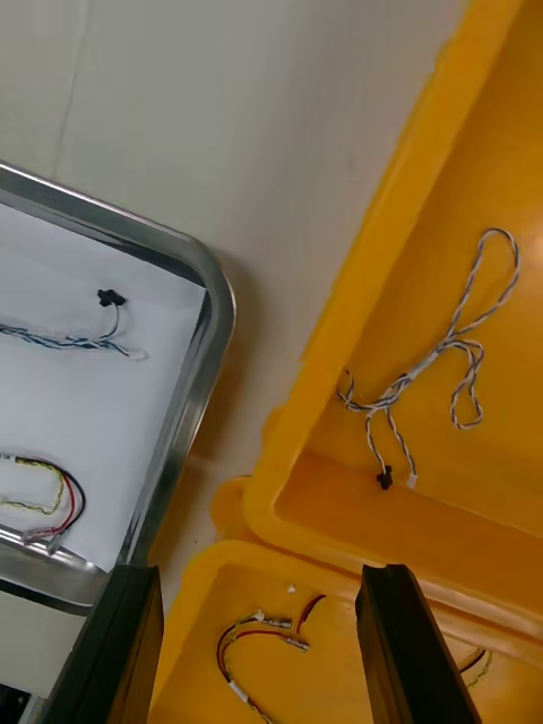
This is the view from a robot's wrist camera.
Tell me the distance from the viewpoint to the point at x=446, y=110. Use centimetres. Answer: 15.0 centimeters
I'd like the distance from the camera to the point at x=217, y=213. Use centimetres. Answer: 23.0 centimeters
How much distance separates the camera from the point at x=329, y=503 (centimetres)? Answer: 23.6 centimeters
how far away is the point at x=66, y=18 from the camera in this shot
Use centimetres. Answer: 20.4 centimeters
